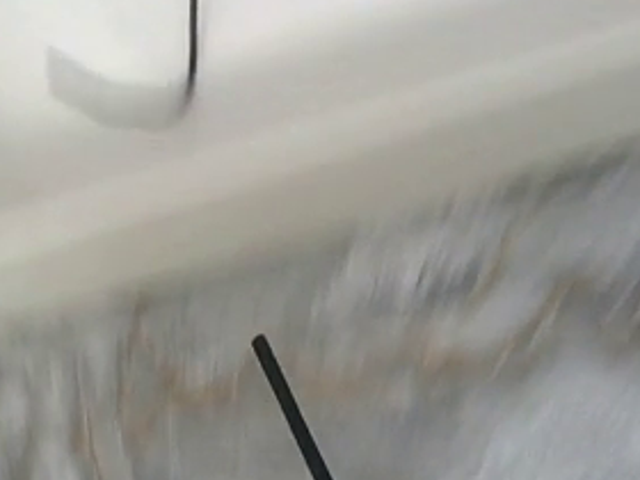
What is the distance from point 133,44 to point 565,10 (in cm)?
11.1

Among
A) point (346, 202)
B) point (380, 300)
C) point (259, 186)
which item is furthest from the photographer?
point (380, 300)

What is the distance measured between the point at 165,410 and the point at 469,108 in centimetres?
10.6

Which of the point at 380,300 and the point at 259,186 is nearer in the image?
the point at 259,186

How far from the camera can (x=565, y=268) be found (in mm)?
218

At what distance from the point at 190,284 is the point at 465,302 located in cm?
6.7

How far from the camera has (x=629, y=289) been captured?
216mm

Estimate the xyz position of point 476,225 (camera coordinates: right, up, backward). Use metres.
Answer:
(0.037, 0.003, -0.222)

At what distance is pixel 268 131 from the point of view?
229 mm

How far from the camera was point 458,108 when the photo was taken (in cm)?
15.2

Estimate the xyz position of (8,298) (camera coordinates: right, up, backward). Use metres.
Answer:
(-0.067, -0.012, -0.185)

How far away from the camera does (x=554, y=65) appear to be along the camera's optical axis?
15.1cm

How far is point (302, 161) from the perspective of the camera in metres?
0.153

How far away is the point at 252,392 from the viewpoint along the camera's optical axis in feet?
0.698

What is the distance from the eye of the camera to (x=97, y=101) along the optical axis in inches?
9.20

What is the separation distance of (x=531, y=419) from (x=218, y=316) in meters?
0.077

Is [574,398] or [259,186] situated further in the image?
[574,398]

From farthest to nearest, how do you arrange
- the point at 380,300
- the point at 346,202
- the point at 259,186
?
the point at 380,300, the point at 346,202, the point at 259,186

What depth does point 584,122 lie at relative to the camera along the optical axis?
0.610 ft

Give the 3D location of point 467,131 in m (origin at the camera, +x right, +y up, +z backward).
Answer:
(0.026, 0.019, -0.166)

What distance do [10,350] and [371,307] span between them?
9.1 centimetres

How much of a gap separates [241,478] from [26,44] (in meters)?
0.130
